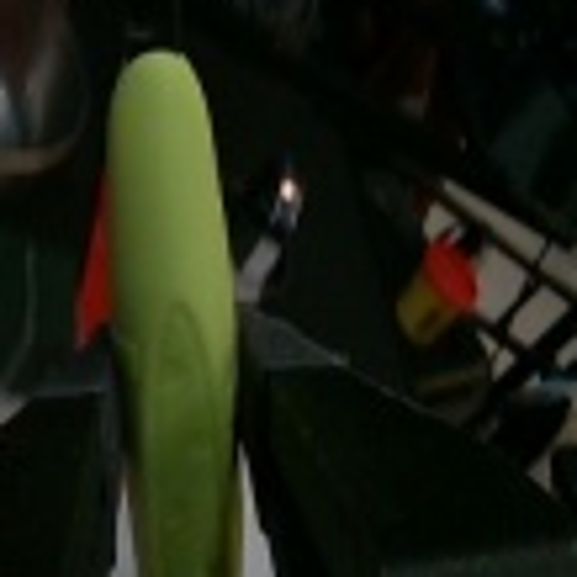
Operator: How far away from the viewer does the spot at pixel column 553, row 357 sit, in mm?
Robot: about 1683 millimeters
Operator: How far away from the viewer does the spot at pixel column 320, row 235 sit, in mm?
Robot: about 548 millimeters
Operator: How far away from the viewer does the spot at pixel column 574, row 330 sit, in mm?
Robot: about 1646 millimeters
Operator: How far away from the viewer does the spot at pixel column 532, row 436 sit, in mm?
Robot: about 1694 millimeters
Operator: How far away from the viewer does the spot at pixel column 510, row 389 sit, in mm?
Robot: about 1721 millimeters
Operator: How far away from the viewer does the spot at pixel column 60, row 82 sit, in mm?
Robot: about 398 millimeters
